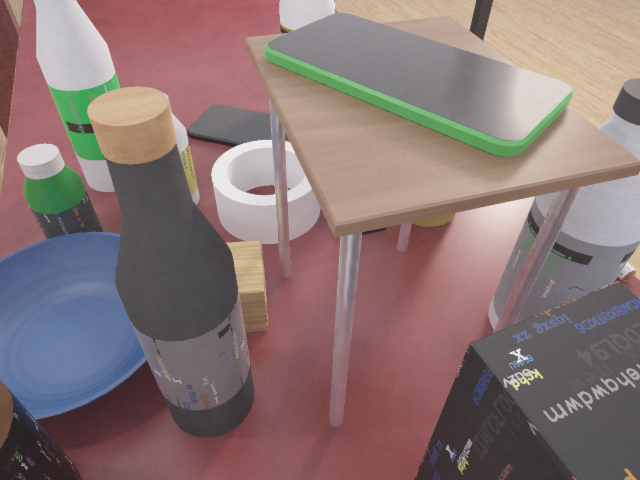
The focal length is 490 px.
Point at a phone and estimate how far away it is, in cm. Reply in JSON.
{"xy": [425, 81], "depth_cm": 24.3}
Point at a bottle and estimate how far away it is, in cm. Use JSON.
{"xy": [56, 193], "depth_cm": 38.8}
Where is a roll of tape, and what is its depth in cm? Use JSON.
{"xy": [261, 209], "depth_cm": 43.0}
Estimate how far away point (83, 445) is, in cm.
32.4
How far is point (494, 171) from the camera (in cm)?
20.4
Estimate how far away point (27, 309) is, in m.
0.392
